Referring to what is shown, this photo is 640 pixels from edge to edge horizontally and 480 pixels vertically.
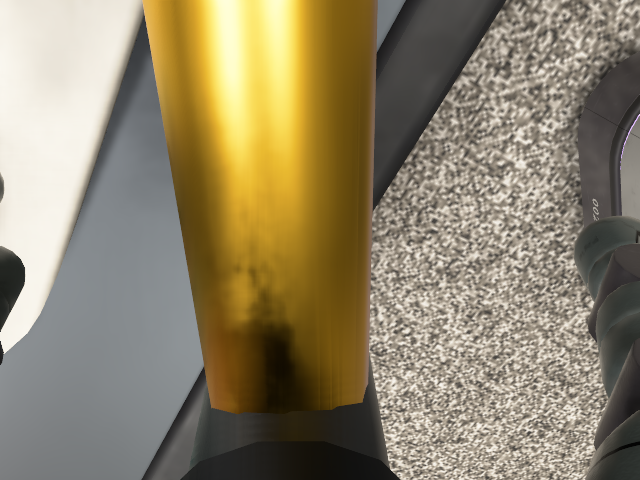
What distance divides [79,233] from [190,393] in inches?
3.29

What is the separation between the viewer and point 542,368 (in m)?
1.242

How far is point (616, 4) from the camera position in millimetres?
867

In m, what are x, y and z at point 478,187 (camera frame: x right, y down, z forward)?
(0.298, -0.099, 1.014)

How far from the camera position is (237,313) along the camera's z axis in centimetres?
6.6

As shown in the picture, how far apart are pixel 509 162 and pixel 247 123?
1012 millimetres

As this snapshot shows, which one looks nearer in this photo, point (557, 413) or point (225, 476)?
point (225, 476)

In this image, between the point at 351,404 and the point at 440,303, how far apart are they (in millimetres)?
1096

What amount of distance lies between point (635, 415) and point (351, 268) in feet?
0.145

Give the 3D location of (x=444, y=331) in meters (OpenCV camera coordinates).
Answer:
(0.272, 0.200, 1.178)

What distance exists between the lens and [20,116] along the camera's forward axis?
0.157 metres

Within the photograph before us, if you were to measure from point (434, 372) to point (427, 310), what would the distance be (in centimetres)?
17.9

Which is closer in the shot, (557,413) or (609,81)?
(609,81)

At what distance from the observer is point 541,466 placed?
1408 mm

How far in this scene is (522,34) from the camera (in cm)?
88.3

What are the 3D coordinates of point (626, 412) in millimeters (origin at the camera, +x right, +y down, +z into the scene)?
(46, 26, 81)

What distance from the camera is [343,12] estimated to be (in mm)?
52

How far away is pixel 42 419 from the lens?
235 millimetres

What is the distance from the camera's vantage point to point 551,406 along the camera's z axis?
4.273ft

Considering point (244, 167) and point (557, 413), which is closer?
point (244, 167)

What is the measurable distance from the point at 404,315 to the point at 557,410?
0.496 m

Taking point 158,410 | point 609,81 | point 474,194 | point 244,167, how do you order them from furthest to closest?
point 474,194, point 609,81, point 158,410, point 244,167

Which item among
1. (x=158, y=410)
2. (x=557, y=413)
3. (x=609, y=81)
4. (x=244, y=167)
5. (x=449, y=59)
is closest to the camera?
(x=244, y=167)
